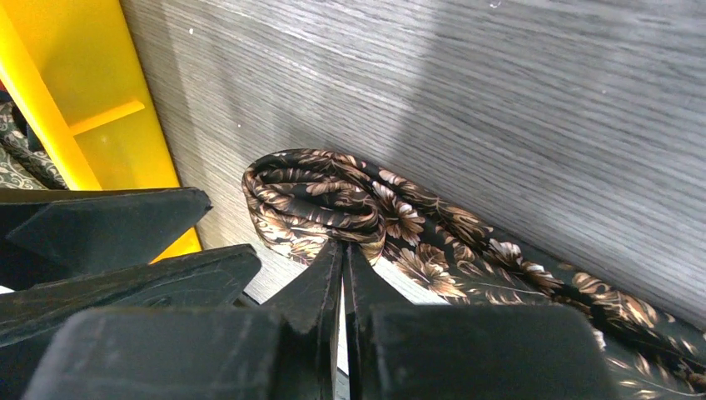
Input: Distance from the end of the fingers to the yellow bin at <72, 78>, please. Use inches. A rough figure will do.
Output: Measured from the fingertips, the yellow bin at <72, 78> is 6 inches away.
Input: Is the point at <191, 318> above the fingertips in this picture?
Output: No.
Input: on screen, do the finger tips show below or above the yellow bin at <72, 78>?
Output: In the picture, the finger tips are below the yellow bin at <72, 78>.
